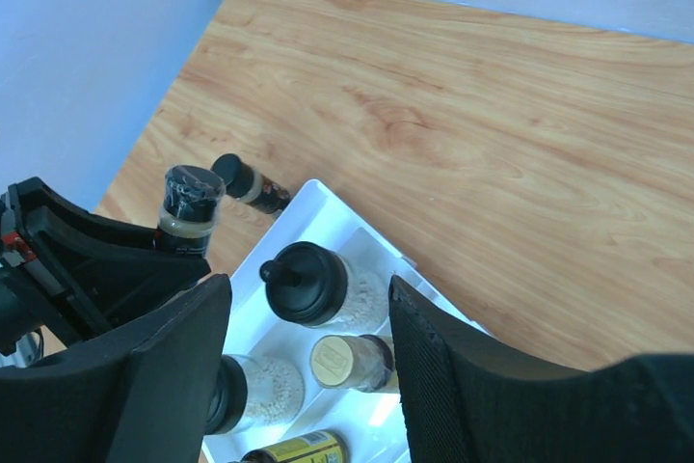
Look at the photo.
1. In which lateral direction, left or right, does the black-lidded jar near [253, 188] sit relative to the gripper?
left
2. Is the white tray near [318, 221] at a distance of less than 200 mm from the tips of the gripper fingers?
no
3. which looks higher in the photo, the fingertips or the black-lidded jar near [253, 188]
the black-lidded jar near [253, 188]
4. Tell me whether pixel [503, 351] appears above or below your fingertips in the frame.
below
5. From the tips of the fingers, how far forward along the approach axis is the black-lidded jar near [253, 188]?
about 218 mm
